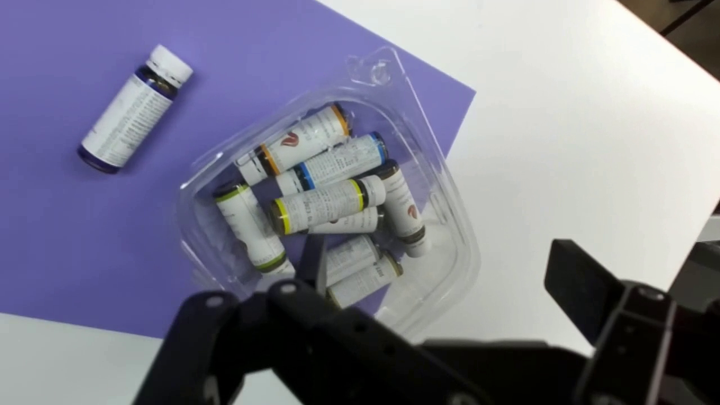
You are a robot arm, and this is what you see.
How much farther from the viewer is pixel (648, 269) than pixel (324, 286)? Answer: 31.6 centimetres
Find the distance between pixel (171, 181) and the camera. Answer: 27.1 centimetres
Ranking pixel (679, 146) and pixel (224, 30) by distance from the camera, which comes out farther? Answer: pixel (679, 146)
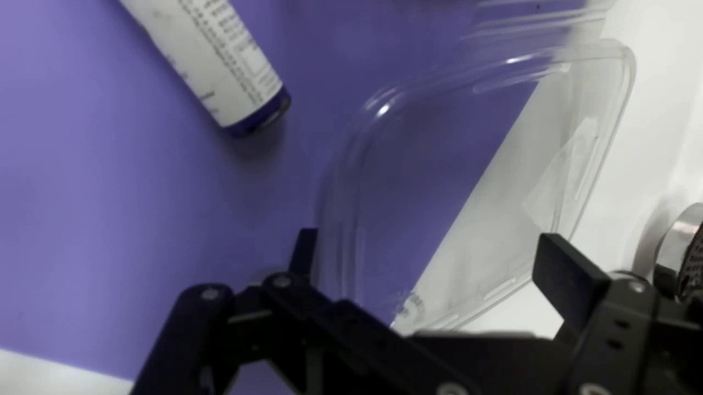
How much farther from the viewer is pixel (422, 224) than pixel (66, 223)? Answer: 7.9 centimetres
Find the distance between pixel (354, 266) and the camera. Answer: 18.4 centimetres
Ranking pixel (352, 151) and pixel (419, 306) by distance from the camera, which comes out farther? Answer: pixel (419, 306)
